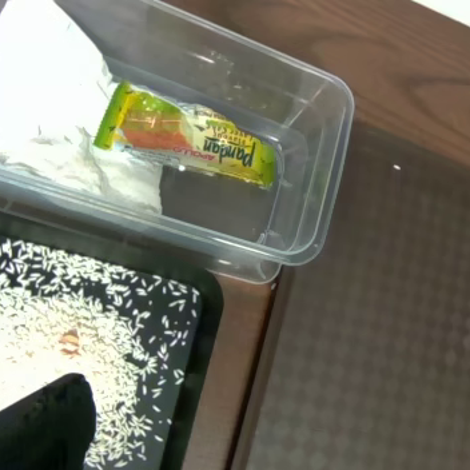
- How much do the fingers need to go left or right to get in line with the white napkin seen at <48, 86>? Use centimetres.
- 16.4 centimetres left
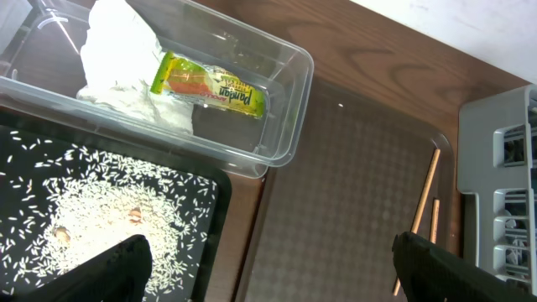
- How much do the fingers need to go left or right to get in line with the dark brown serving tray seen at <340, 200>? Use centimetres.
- 9.9 centimetres right
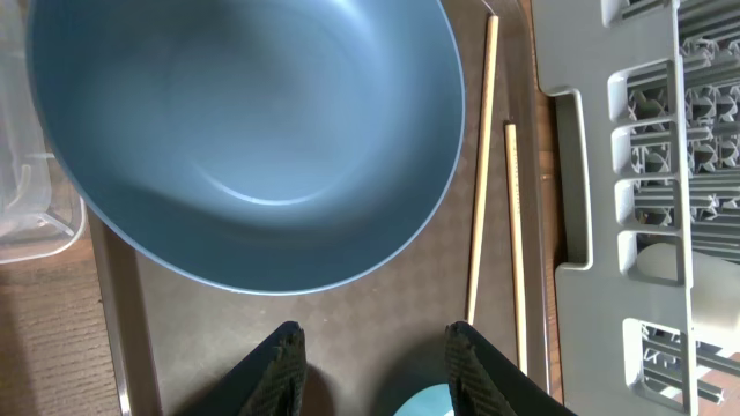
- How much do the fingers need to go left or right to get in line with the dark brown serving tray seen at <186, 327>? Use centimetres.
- 10.1 centimetres left
